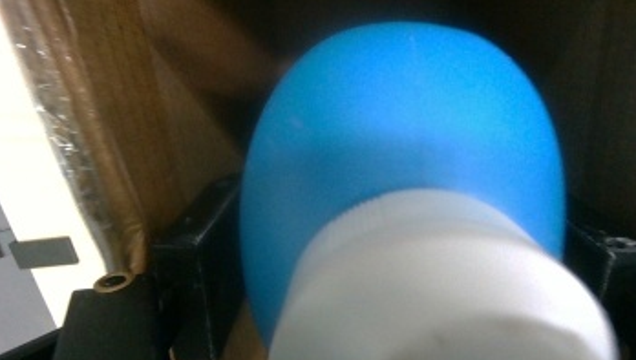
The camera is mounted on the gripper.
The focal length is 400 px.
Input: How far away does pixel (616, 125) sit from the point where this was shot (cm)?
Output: Maybe 7.0 centimeters.
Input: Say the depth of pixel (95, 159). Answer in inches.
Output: Somewhere near 2.2 inches.
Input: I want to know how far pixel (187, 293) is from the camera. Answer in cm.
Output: I'd say 7.1 centimeters.
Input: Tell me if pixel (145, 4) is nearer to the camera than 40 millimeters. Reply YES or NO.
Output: NO
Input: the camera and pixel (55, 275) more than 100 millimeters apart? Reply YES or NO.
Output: YES
